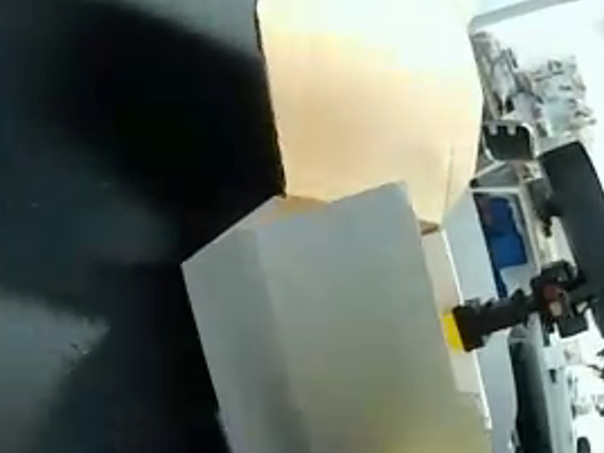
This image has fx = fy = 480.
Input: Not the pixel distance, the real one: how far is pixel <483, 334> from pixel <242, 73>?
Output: around 194 mm
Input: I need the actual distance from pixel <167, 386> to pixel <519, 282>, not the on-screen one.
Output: around 4558 mm
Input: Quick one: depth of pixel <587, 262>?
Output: around 219 mm
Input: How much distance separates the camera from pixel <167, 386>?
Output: around 124 mm
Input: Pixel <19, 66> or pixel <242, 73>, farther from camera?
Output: pixel <242, 73>
